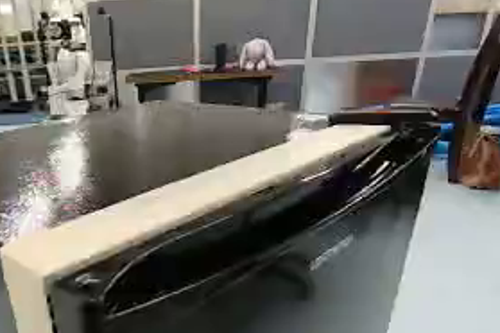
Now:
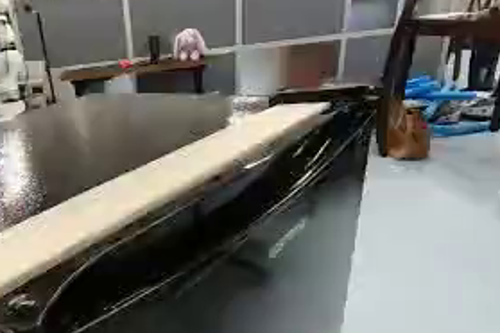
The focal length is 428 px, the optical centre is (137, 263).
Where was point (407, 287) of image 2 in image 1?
[463, 322]
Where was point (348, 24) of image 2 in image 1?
[428, 42]
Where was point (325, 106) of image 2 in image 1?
[386, 129]
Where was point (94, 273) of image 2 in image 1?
[149, 262]
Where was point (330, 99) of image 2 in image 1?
[392, 122]
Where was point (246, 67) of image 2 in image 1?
[314, 80]
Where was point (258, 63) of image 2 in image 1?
[328, 77]
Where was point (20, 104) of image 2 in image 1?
[84, 103]
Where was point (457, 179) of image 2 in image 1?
out of view
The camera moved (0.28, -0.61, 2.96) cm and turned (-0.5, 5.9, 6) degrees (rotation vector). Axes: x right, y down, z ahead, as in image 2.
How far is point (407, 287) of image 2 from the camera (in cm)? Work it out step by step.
Same point in image 1: (463, 322)
Lens distortion: small
Without the rotation = (463, 322) rotated by (0.5, -5.9, -6) degrees = (402, 284)
Parallax in x = 402 - 407 = -5 px, too small to triangulate
Estimated depth ≈ 151.4 cm
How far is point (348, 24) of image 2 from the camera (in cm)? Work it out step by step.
Same point in image 1: (428, 42)
Lens distortion: small
Without the rotation = (428, 42) rotated by (0.5, -5.9, -6) degrees = (346, 25)
Parallax in x = 346 - 348 = -2 px, too small to triangulate
Estimated depth ≈ 334.3 cm
